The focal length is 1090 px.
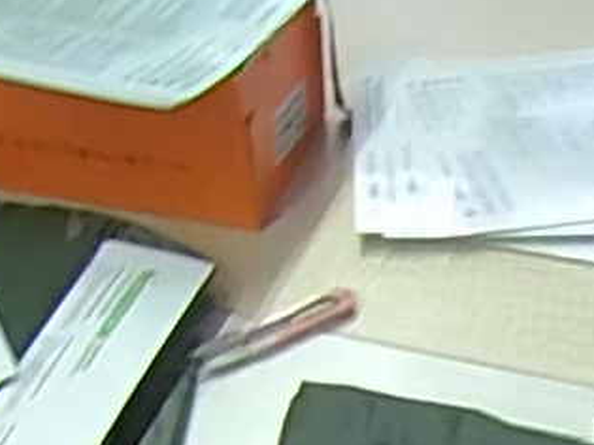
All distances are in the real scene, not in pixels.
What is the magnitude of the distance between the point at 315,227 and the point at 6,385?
0.212 m

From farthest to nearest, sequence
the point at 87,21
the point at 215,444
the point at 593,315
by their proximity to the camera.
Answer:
the point at 87,21
the point at 593,315
the point at 215,444

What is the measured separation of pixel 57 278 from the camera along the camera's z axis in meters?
0.628

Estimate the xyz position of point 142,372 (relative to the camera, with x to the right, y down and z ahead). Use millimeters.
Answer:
(-81, 79, 584)

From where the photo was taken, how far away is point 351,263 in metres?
0.666

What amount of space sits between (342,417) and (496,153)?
0.287 m

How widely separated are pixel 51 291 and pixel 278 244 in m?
0.144

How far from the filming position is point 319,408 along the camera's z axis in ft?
1.731

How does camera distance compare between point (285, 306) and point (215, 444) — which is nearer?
point (215, 444)

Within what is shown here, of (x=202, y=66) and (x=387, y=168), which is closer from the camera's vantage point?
(x=202, y=66)

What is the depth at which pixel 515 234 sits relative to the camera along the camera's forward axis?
67.9 centimetres

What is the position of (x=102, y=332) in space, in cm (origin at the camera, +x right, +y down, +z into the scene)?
(-10.3, 5.9, 59.3)

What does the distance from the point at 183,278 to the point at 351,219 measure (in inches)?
4.62

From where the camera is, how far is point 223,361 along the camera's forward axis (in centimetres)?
61.0

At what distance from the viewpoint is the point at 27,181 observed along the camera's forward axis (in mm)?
745

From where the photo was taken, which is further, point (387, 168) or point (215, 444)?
point (387, 168)

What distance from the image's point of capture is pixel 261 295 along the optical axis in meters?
0.672

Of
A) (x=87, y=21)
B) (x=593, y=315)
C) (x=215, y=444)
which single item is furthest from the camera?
(x=87, y=21)

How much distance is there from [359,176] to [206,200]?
4.01 inches

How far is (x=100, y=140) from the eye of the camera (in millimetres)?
697

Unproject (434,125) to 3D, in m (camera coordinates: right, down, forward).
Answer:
(0.098, -0.069, 0.770)

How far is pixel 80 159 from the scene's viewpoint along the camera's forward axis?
71.6 centimetres

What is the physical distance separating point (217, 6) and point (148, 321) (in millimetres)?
211
